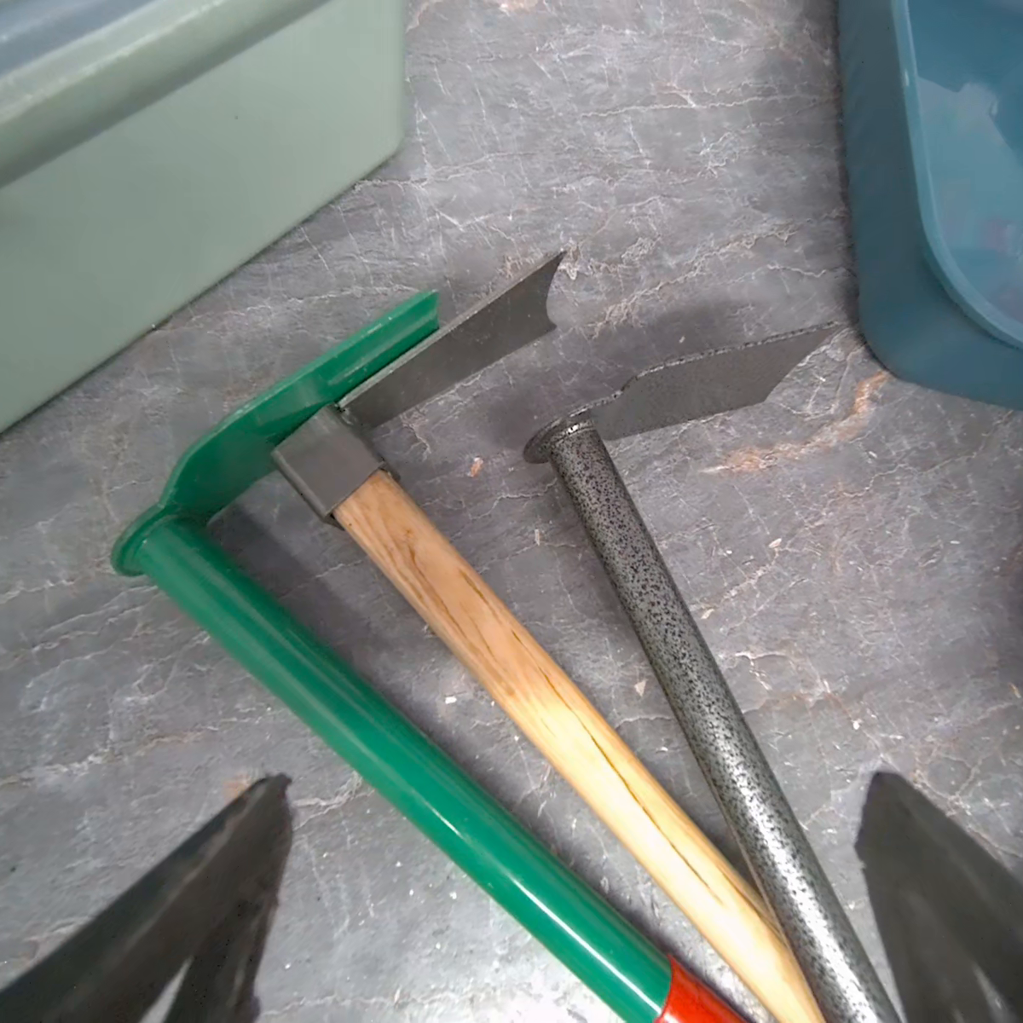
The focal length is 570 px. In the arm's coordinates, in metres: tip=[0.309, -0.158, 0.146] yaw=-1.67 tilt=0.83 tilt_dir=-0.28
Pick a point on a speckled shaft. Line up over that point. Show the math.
Speckled shaft: pixel (783, 864)
Where the gripper would land: (504, 760)
Offset right in the image ~ 0.090 m
Offset up in the image ~ -0.028 m
Image right, in the arm's axes = (cos(yaw), sin(yaw)) = (cos(-1.67), sin(-1.67)) = (-0.099, -0.995)
Image up, in the arm's axes = (-sin(yaw), cos(yaw)) = (0.995, -0.099)
Move = offset right * image right + offset up * image up = 0.090 * (-0.099, -0.995) + (-0.028) * (0.995, -0.099) = (-0.037, -0.087) m
Target = tip + move = (0.309, -0.158) + (-0.037, -0.087) = (0.272, -0.245) m
Distance to move = sqrt((-0.037)**2 + (-0.087)**2) = 0.095 m
Already lined up (within 0.02 m)? 0.095 >= 0.02, so no
